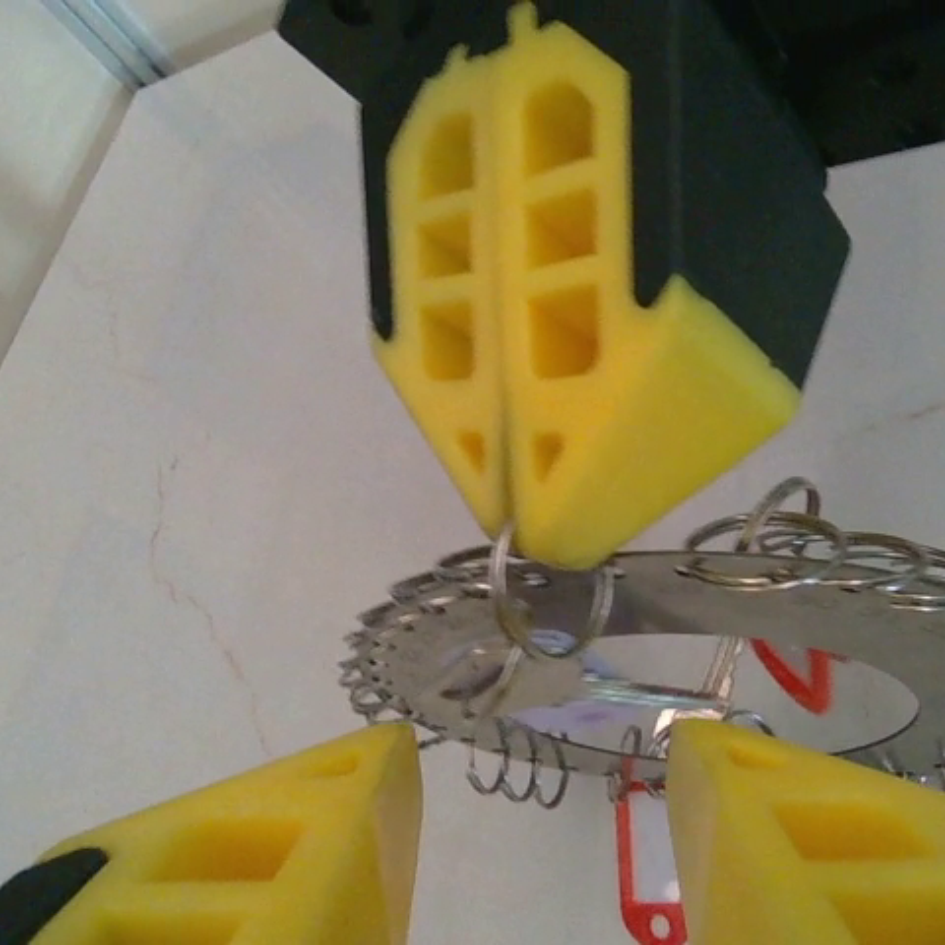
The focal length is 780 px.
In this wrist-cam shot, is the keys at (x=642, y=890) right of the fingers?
Yes
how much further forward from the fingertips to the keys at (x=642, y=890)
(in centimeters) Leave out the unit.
7.8
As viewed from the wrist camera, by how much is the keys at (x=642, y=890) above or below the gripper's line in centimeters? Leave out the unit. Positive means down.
+13.3
